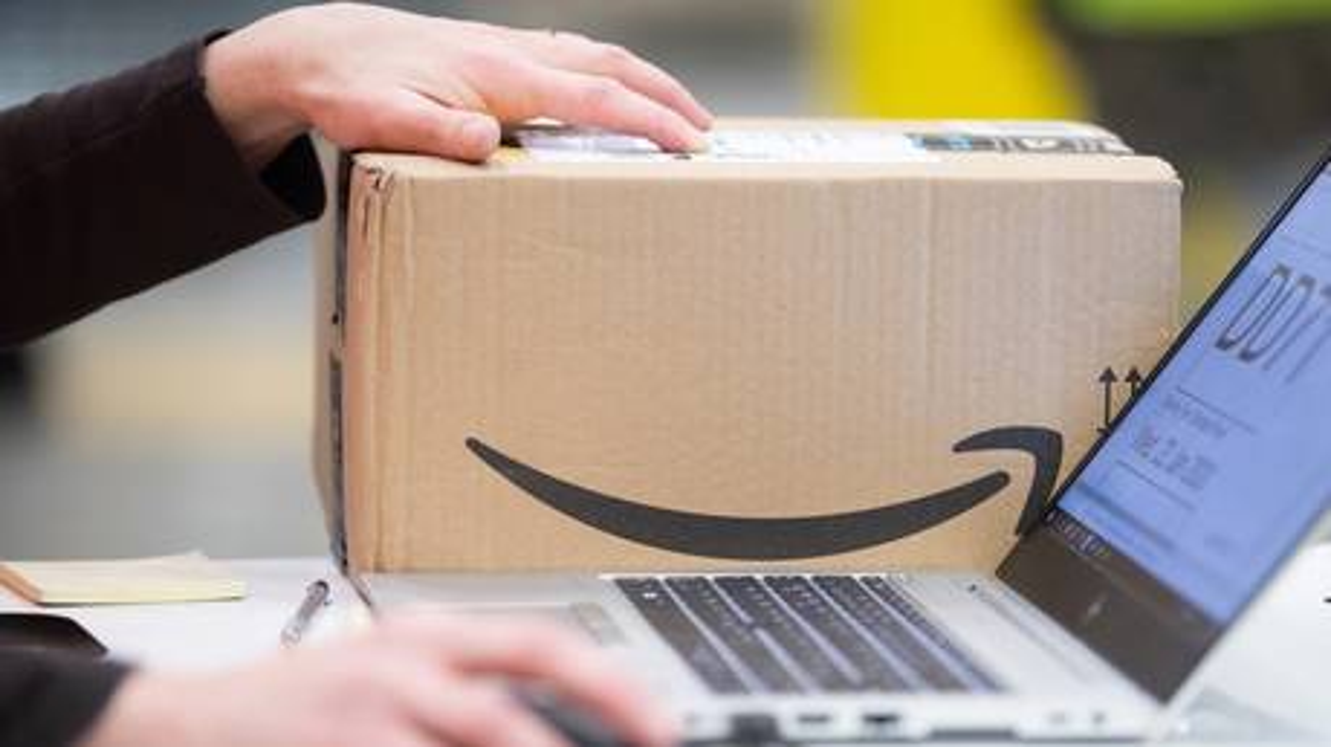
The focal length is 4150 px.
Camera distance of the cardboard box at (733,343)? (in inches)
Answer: The camera is 68.5 in from the cardboard box at (733,343).
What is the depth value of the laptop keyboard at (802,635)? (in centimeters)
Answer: The laptop keyboard at (802,635) sits about 160.6 cm away.
